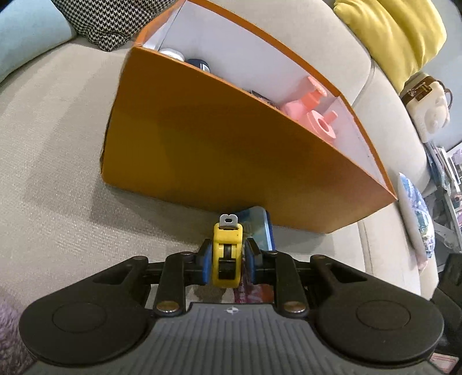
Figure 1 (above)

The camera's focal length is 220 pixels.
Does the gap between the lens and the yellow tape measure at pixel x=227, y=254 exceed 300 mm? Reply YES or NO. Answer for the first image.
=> NO.
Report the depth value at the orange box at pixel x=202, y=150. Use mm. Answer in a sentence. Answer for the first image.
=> Along the camera's viewing axis, the orange box at pixel x=202, y=150 is 128 mm out.
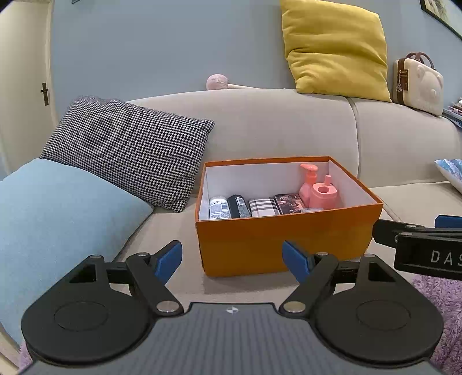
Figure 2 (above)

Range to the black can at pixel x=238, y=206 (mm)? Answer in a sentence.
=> Relative to the camera, the black can at pixel x=238, y=206 sits at a depth of 444 mm.
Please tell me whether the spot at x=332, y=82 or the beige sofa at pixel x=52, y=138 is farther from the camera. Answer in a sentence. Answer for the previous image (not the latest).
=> Ranking the spot at x=332, y=82 and the beige sofa at pixel x=52, y=138 by depth, the farther comes out as the spot at x=332, y=82.
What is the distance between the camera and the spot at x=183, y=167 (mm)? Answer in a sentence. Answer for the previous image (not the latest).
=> From the lens, the spot at x=183, y=167 is about 142 mm away.
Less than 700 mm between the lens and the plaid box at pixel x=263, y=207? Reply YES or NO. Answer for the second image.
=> YES.
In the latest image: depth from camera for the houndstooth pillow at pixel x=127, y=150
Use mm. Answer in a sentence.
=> The camera's distance to the houndstooth pillow at pixel x=127, y=150 comes out to 482 mm.
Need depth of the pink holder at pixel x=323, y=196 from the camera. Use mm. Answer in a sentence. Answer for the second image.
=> The pink holder at pixel x=323, y=196 sits 398 mm from the camera.
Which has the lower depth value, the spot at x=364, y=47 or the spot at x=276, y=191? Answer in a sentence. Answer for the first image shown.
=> In the depth comparison of the spot at x=364, y=47 and the spot at x=276, y=191, the closer one is the spot at x=276, y=191.
